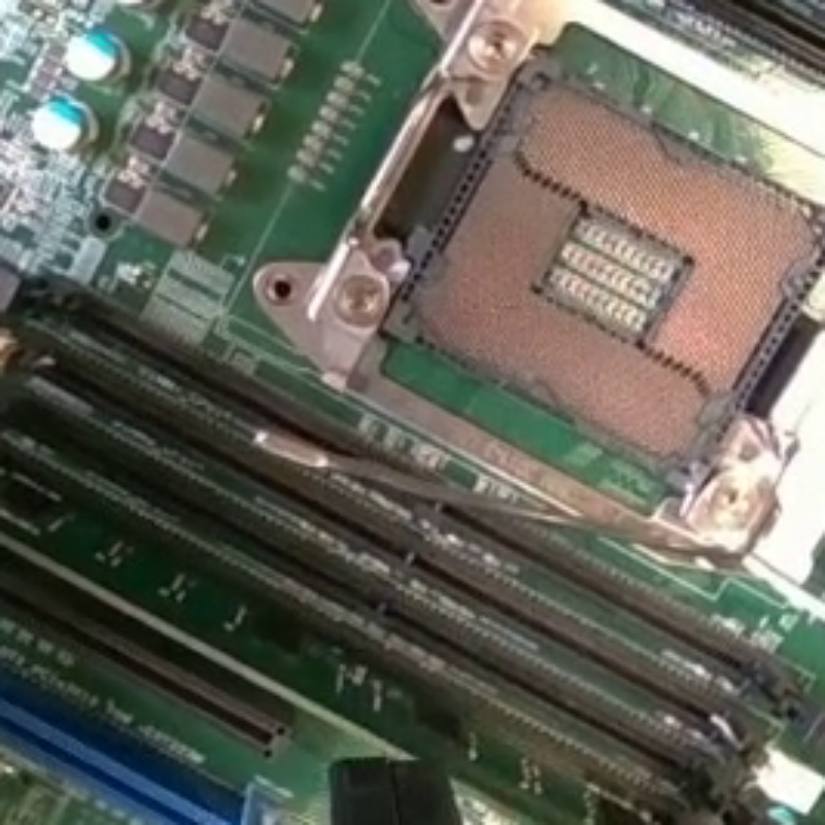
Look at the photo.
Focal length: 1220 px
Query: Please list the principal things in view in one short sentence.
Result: The photograph shows a circuit board with an empty processor socket, a metal retention frame and lever, long memory slots, and small electronic components.
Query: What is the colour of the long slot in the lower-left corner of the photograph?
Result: Bright blue
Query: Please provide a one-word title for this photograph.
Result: Motherboard
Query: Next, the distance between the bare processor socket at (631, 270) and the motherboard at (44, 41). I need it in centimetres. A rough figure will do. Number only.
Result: 11
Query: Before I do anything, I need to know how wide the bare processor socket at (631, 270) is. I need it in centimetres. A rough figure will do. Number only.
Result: 6
